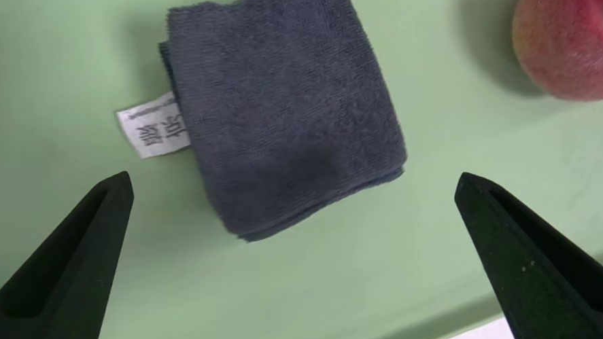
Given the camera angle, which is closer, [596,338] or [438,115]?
[596,338]

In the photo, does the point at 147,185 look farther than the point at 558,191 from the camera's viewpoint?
No

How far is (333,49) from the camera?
176 mm

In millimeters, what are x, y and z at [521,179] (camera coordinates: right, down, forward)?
(116, 6, 243)

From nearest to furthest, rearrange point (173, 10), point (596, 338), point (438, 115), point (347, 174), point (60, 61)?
1. point (596, 338)
2. point (173, 10)
3. point (347, 174)
4. point (60, 61)
5. point (438, 115)

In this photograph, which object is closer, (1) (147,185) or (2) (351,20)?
(2) (351,20)

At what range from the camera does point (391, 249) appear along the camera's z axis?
0.758 feet

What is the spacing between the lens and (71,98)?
0.655ft

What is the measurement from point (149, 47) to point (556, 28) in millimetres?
177

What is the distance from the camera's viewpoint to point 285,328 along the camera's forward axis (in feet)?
0.728

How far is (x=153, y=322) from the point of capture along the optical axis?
0.209 m

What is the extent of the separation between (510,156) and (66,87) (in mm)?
226

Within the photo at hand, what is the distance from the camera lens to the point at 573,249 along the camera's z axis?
92 millimetres

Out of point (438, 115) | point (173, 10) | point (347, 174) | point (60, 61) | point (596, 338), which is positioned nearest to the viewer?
point (596, 338)

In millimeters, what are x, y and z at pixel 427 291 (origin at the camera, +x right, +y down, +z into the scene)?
(66, 65, 235)

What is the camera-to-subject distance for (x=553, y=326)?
0.280 feet

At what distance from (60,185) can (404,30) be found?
0.607 ft

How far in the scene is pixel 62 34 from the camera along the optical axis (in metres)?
0.198

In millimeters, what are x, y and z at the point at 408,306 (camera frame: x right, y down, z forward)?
(56, 72, 234)

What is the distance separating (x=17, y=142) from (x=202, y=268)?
0.351ft

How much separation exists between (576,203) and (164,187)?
219mm

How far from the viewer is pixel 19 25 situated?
0.638ft

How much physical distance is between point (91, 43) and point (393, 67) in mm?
147
